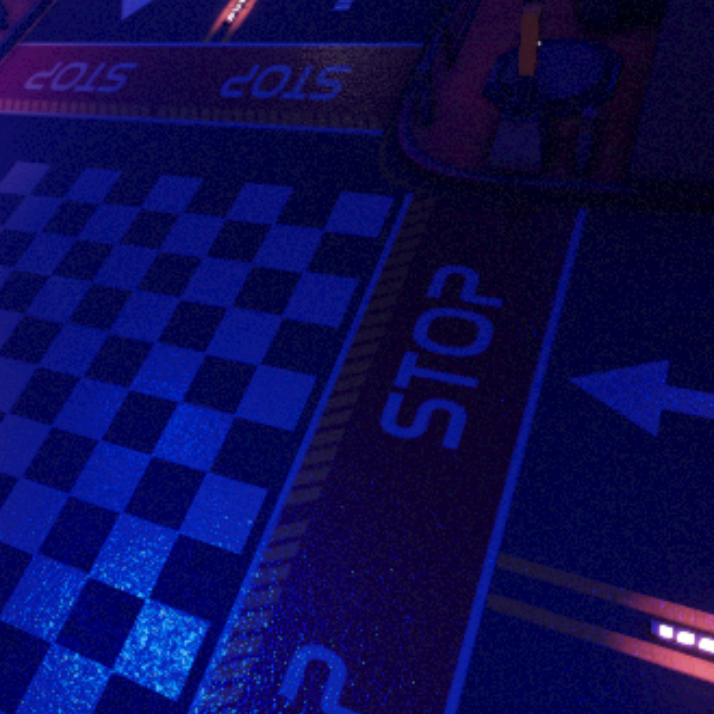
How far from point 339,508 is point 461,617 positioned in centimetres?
188

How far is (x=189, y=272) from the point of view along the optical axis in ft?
37.4

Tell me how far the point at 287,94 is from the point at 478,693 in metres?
11.2

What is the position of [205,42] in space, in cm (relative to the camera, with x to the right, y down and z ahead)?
(-346, -698, 1553)

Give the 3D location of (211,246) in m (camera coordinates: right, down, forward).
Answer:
(-2.52, -1.87, 11.69)

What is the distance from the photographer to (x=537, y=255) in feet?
34.9

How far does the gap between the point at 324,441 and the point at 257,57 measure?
372 inches

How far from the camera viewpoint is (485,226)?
1111 cm

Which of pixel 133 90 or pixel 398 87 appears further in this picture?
pixel 133 90

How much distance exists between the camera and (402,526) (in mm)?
8418

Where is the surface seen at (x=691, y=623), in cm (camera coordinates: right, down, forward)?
(331, 273, 752)

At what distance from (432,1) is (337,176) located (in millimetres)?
5247

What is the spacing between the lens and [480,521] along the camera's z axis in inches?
329

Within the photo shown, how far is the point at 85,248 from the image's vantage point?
477 inches

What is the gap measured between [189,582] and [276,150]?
808cm

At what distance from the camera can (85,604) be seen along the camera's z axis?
820cm

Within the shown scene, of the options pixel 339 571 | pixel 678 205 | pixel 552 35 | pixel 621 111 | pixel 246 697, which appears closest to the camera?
pixel 246 697

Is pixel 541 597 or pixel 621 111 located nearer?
pixel 541 597

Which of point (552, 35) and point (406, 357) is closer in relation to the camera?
point (406, 357)

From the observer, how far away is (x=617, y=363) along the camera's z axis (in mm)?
9421

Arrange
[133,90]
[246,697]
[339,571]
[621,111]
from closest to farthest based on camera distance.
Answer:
[246,697]
[339,571]
[621,111]
[133,90]

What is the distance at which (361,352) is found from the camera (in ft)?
32.8

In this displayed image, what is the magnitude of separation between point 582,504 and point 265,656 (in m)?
4.01
